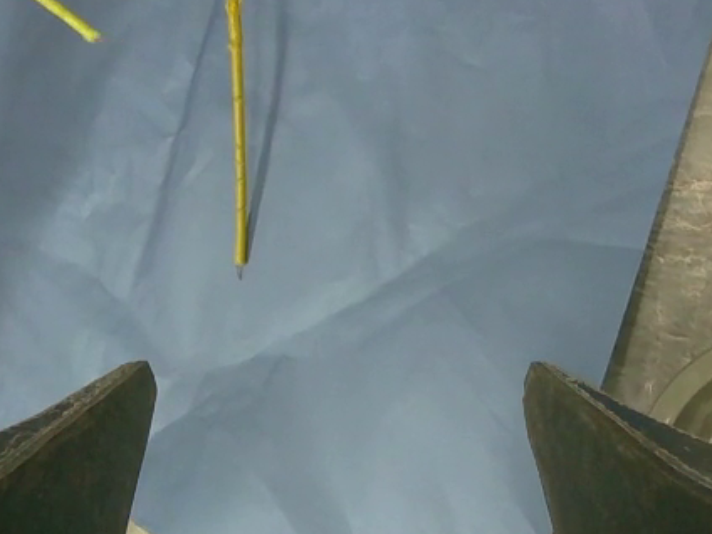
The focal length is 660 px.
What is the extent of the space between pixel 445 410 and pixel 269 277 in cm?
12.2

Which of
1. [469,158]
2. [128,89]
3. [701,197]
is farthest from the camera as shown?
[128,89]

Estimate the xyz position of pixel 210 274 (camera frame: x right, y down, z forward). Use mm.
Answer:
(-84, 5, 380)

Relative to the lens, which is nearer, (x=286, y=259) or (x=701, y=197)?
(x=701, y=197)

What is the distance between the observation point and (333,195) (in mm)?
359

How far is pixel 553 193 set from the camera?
1.041 ft

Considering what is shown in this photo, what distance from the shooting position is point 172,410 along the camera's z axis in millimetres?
379

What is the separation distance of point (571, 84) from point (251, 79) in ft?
0.58

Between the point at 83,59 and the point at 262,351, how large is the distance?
9.06 inches

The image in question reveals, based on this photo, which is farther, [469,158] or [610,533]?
[469,158]

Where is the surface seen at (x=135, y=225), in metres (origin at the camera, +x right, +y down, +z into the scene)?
(-0.136, -0.025, 0.402)

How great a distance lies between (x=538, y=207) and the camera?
0.32 metres

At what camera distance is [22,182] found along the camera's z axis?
436 mm

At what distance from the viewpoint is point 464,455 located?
0.31 meters

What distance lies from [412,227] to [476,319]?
0.06 m

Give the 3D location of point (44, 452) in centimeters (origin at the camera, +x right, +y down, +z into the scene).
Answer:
(-4.5, 2.7, 9.4)

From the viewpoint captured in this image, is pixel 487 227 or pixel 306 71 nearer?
pixel 487 227

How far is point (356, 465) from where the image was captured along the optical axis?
0.34m

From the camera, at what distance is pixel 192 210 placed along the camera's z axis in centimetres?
38.8

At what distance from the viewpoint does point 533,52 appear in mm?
329

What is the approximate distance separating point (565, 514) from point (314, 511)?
0.23 meters

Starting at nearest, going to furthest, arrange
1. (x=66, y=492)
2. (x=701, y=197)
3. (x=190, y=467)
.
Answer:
1. (x=66, y=492)
2. (x=701, y=197)
3. (x=190, y=467)
